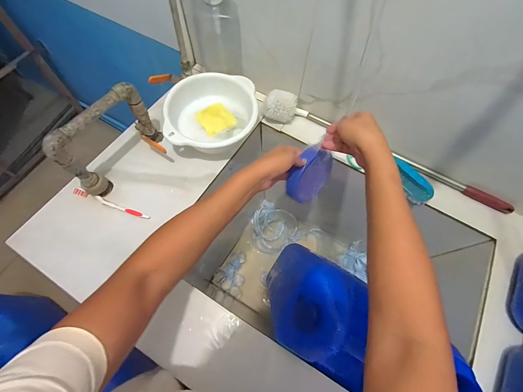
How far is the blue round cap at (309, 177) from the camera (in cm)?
51.0
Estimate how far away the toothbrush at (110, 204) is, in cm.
53.0
